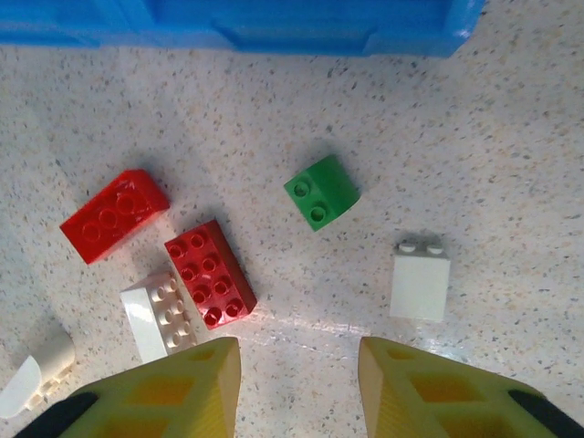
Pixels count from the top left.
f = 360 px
Measure the width of the red plastic brick at pixel (130, 203) from the image. [mm]
32mm
what length is the red plastic brick at pixel (130, 203)
[mm]
67mm
Please tell me the depth of the small green brick at pixel (323, 192) as seen from the camera. [mm]
194mm
Compute the norm of the vector from the red plastic brick at pixel (130, 203) to the blue tray at pixel (339, 27). [mm]
156mm
